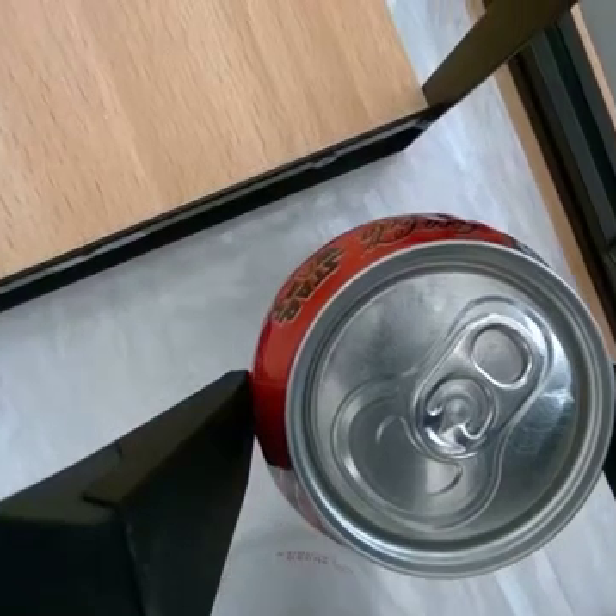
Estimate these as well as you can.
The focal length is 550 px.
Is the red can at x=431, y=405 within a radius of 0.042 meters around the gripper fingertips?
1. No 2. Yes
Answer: 2
